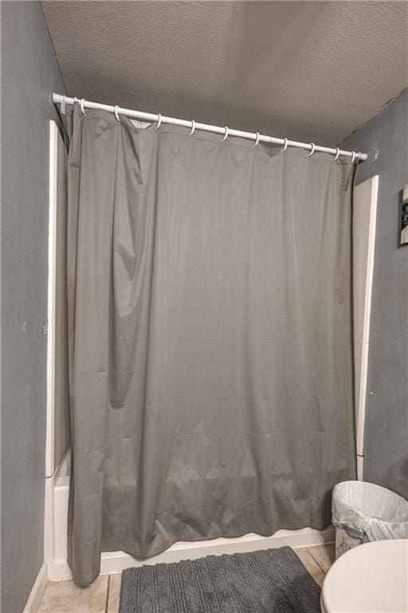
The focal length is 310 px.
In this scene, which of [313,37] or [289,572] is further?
[289,572]

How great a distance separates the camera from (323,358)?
1.66 m

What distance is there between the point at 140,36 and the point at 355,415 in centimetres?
204

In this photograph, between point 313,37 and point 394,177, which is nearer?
point 313,37

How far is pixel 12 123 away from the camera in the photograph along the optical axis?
91 cm

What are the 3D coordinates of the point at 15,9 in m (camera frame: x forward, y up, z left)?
(0.90, 0.88, 0.56)

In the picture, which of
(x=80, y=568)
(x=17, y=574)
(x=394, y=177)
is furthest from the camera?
(x=394, y=177)

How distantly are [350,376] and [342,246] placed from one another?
28.3 inches

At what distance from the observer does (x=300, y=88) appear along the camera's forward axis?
1433 millimetres

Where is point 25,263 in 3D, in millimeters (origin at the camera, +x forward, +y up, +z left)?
(1033, 144, 603)

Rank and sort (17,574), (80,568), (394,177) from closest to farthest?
(17,574), (80,568), (394,177)

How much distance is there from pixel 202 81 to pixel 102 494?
6.35 ft

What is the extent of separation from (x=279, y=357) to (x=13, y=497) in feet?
4.05

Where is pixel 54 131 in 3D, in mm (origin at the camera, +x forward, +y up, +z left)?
(1280, 730, 624)

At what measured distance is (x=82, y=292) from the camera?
4.38 feet

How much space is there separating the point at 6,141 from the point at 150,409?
114cm

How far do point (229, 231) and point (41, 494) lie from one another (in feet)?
4.73

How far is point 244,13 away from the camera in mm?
1099

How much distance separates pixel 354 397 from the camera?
170 centimetres

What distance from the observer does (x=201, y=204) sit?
4.99 feet

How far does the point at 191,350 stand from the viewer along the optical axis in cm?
153

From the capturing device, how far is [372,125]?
1656mm

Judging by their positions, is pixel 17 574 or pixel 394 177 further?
pixel 394 177
